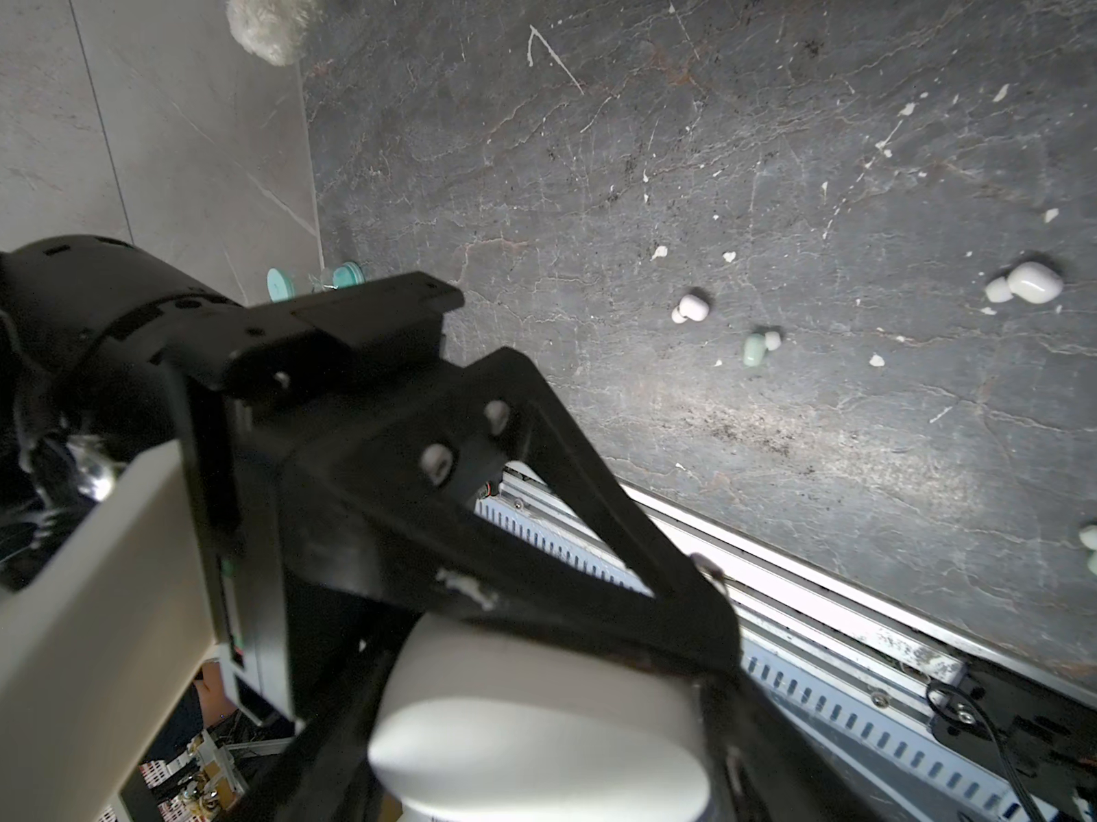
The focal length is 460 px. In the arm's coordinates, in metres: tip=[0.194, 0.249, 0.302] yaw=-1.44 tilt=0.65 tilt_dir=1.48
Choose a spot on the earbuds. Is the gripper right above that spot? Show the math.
Earbuds: at (1023, 281)
Where the gripper would land: (801, 370)
Error right in the image ≈ 0.096 m
Error up in the image ≈ 0.061 m
Image right, in the arm's axes = (cos(yaw), sin(yaw)) = (cos(-1.44), sin(-1.44)) = (0.130, -0.991)
Image up, in the arm's axes = (-sin(yaw), cos(yaw)) = (0.991, 0.130)
Move = error right × image right + error up × image up = 0.096 × (0.130, -0.991) + 0.061 × (0.991, 0.130) = (0.073, -0.087) m
Target = tip + move = (0.194, 0.249) + (0.073, -0.087) = (0.267, 0.162) m
Length of the move = √(0.073² + (-0.087)²) = 0.114 m
Lined up (within 0.02 m)? 0.114 ≥ 0.02, so no
